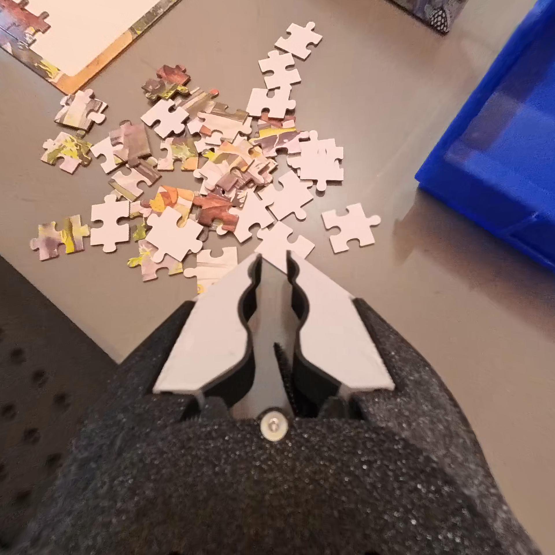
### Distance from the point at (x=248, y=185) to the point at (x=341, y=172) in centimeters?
7.5

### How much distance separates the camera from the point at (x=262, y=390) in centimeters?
15.7

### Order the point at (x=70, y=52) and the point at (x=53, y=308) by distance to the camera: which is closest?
point at (x=53, y=308)

